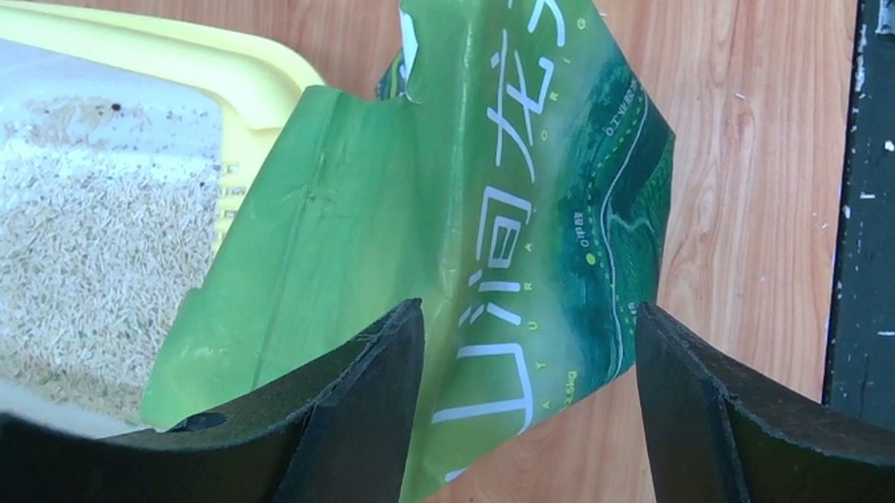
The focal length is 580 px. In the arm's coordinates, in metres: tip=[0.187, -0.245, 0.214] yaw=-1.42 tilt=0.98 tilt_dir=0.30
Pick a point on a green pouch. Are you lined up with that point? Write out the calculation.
Green pouch: at (466, 194)
Where the gripper would land if lowered straight down: (565, 306)
Gap right in the picture ≈ -0.020 m
Gap up in the picture ≈ 0.032 m
Picture right, in the arm's axes = (cos(yaw), sin(yaw)) = (cos(-1.42), sin(-1.42)) = (0.150, -0.989)
Picture up, in the arm's axes = (-sin(yaw), cos(yaw)) = (0.989, 0.150)
Move = gap right × picture right + gap up × picture up = -0.020 × (0.150, -0.989) + 0.032 × (0.989, 0.150) = (0.029, 0.025) m
Goal = tip + move = (0.187, -0.245) + (0.029, 0.025) = (0.216, -0.220) m
Length of the move = √(0.029² + 0.025²) = 0.038 m
Lined up (within 0.02 m)? 0.038 ≥ 0.02, so no
